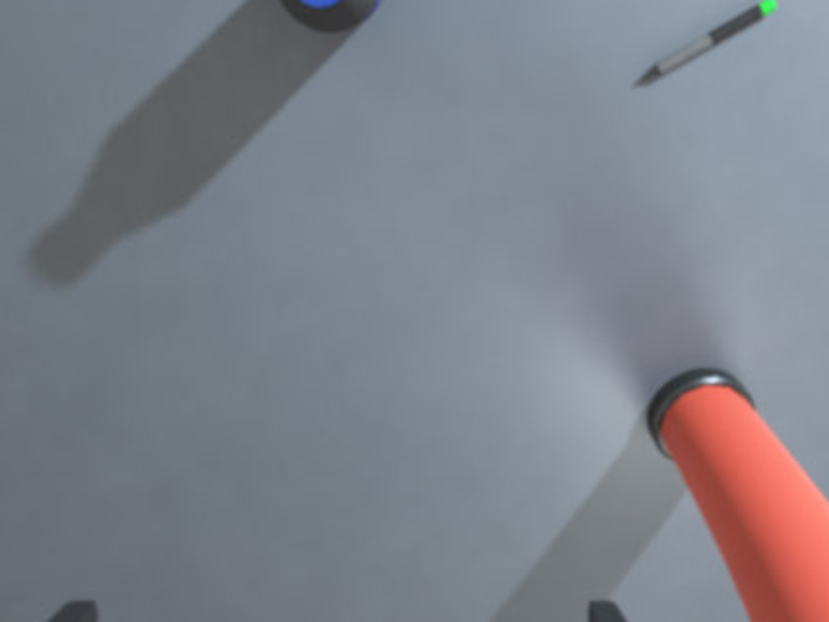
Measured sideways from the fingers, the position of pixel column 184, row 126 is 0.159 metres to the left.
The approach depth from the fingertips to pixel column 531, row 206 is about 0.430 metres.
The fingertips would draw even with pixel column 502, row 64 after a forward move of 0.426 metres.
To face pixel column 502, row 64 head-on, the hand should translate 0.061 metres to the right and 0.069 metres up.
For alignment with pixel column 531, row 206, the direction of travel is right.
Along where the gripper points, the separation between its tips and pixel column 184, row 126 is 0.418 metres.
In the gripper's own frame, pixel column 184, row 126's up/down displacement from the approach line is 0.029 metres up.
